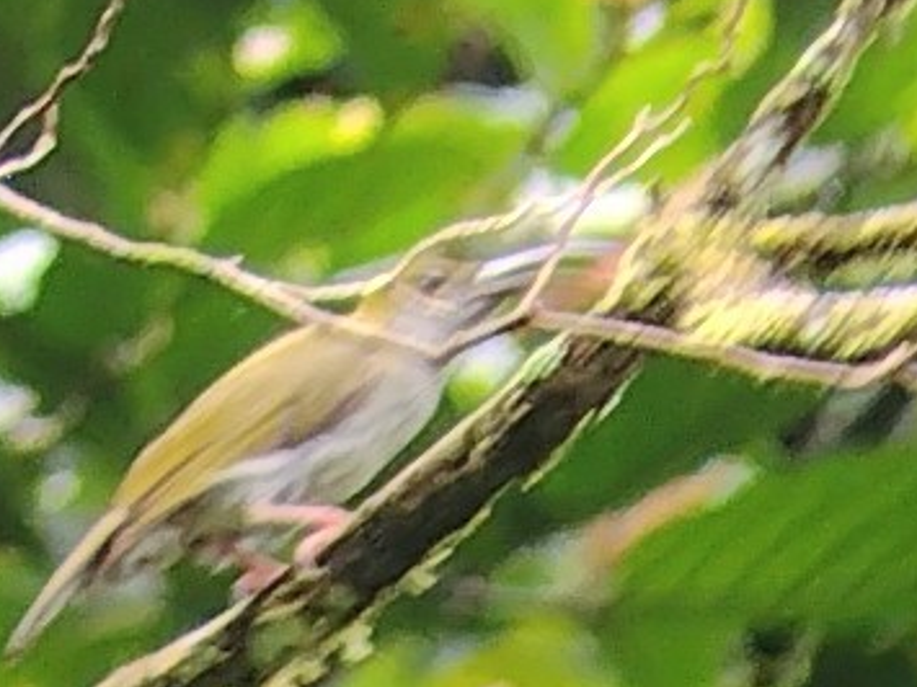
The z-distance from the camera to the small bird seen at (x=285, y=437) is 0.725 metres.
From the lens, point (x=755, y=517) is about 0.757 metres away.
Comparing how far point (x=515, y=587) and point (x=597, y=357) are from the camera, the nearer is point (x=597, y=357).
